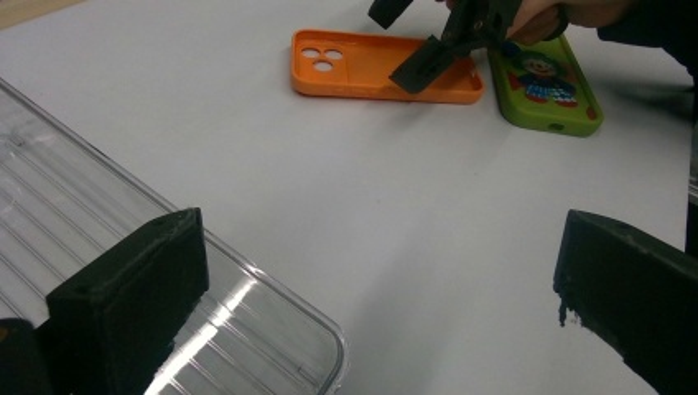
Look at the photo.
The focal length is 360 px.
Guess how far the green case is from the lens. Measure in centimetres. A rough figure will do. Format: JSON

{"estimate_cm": 29}

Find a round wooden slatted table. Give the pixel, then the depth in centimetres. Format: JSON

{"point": null, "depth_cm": null}

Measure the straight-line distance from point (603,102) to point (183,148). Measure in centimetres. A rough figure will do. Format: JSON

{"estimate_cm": 34}

